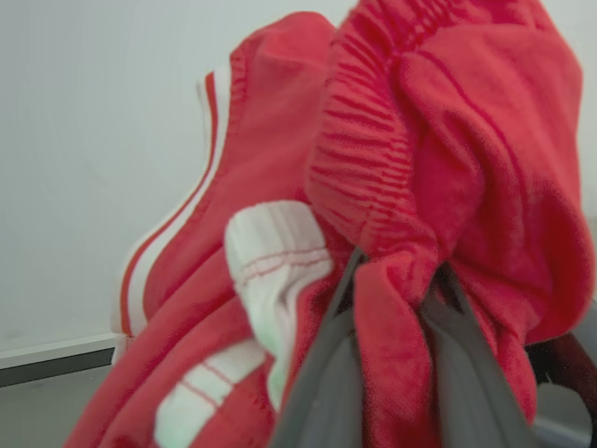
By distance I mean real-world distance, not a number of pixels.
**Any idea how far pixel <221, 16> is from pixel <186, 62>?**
approximately 83 millimetres

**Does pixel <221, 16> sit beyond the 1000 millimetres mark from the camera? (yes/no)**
no

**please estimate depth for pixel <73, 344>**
approximately 764 millimetres

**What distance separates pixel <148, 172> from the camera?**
approximately 673 millimetres

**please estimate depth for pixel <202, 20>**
approximately 597 millimetres

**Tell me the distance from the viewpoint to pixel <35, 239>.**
approximately 659 millimetres

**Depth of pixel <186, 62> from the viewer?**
approximately 617 millimetres

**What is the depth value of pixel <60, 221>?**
approximately 662 millimetres

